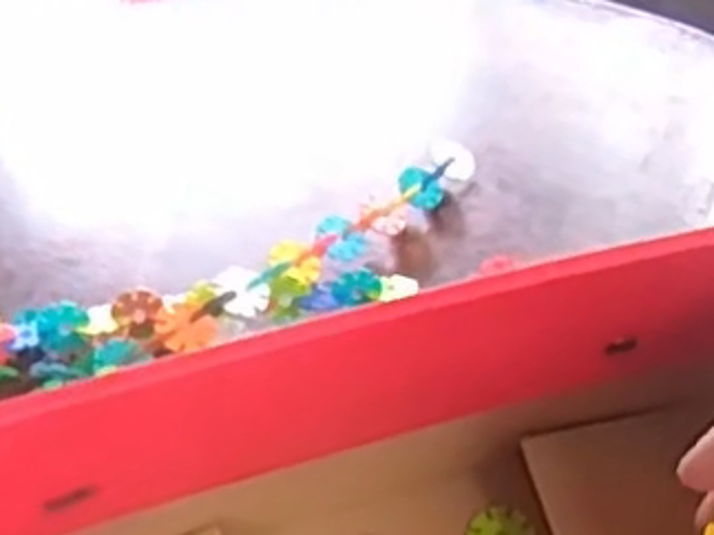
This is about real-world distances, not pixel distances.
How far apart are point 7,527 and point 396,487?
18.0 centimetres

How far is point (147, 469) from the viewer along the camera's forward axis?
0.490 meters

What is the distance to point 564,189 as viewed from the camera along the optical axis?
853 mm

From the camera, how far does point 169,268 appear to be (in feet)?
2.742

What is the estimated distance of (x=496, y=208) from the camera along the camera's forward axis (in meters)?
0.842

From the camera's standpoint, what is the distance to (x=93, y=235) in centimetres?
87.1

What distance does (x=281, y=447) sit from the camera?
20.06 inches

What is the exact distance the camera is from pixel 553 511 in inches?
22.05

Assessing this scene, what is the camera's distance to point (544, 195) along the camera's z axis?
84.6cm

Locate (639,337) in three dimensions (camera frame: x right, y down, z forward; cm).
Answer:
(11.4, 2.8, 50.0)

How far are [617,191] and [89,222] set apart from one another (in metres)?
0.349

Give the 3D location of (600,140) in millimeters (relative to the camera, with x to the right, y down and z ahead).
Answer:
(173, -92, 896)

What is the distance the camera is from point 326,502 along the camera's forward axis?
589 millimetres

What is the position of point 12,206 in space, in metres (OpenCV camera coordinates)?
(-0.225, -0.039, 0.908)
